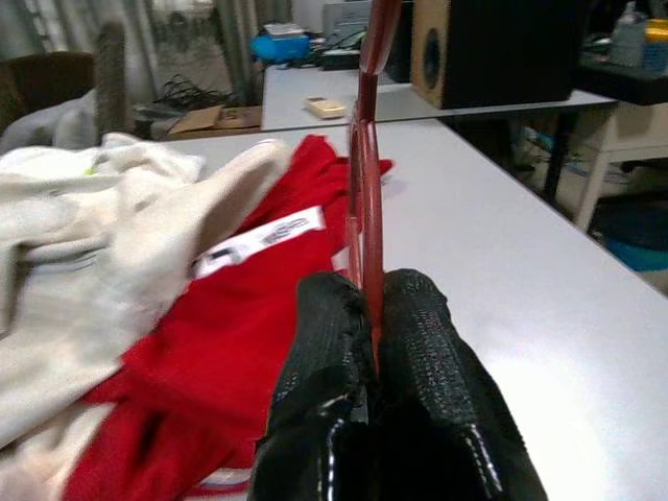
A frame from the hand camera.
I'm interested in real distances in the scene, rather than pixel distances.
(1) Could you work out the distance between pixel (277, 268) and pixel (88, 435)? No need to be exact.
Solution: About 15 centimeters
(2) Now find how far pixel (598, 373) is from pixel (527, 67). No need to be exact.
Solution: About 73 centimeters
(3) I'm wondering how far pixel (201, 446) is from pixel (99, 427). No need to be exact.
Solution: About 6 centimeters
